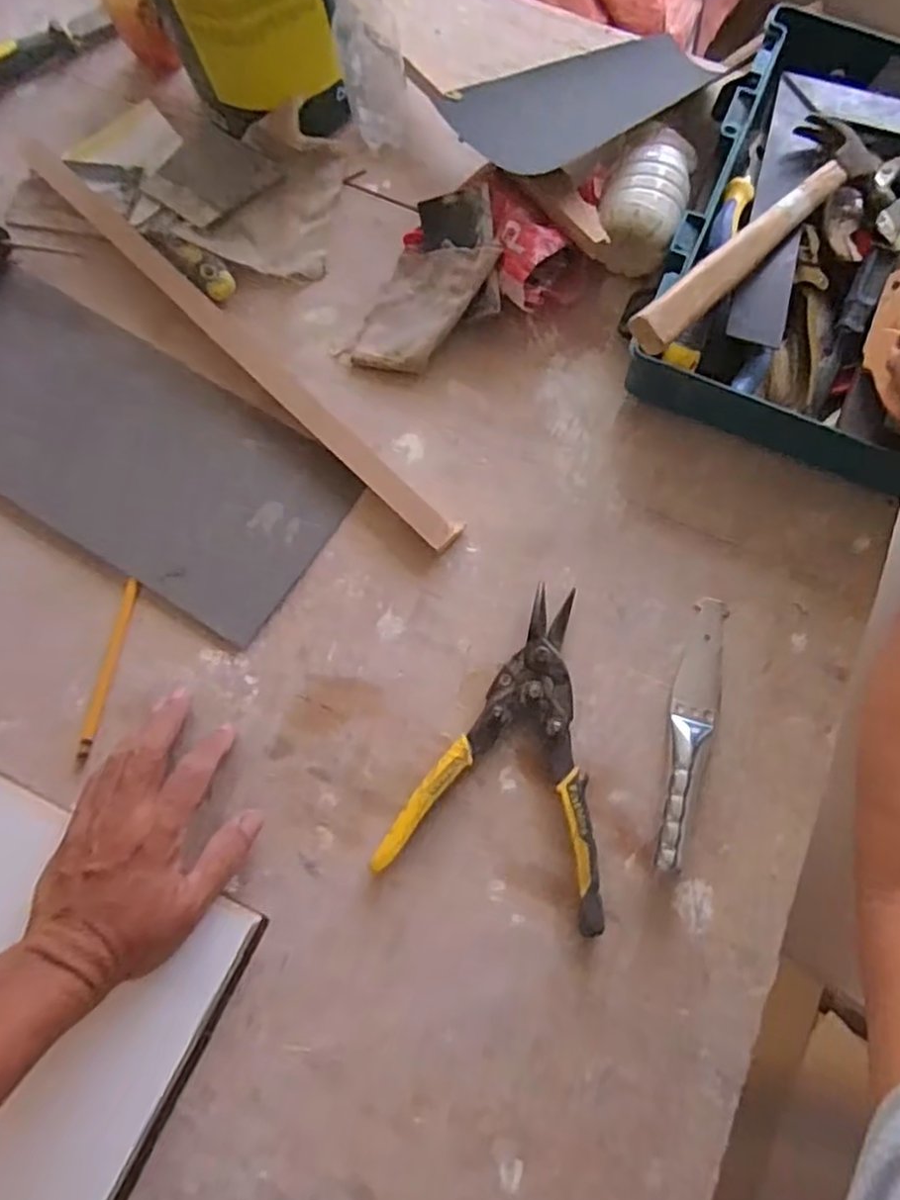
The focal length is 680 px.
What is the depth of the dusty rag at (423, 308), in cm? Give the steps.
Opposite edges: (350, 363), (498, 246)
True span parallel to the image plane ≈ 16.5 cm
Apparent span = √((498 − 350)² + (363 − 246)²) = 189 px
Depth = focal length × true span ÷ apparent span = 680 × 16.5 ÷ 189 = 59.4 cm
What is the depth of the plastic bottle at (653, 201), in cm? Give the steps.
Opposite edges: (678, 132), (609, 271)
True span parallel to the image plane ≈ 14.0 cm
Apparent span = √((678 − 609)² + (271 − 132)²) = 155 px
Depth = focal length × true span ÷ apparent span = 680 × 14.0 ÷ 155 = 61.4 cm
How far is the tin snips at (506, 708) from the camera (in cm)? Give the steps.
Opposite edges: (574, 590), (577, 898)
True span parallel to the image plane ≈ 22.9 cm
Apparent span = √((577 − 574)² + (898 − 590)²) = 308 px
Depth = focal length × true span ÷ apparent span = 680 × 22.9 ÷ 308 = 50.6 cm
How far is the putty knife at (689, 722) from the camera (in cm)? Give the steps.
Opposite edges: (710, 598), (668, 877)
True span parallel to the image plane ≈ 21.2 cm
Apparent span = √((710 − 668)² + (877 − 598)²) = 282 px
Depth = focal length × true span ÷ apparent span = 680 × 21.2 ÷ 282 = 51.1 cm
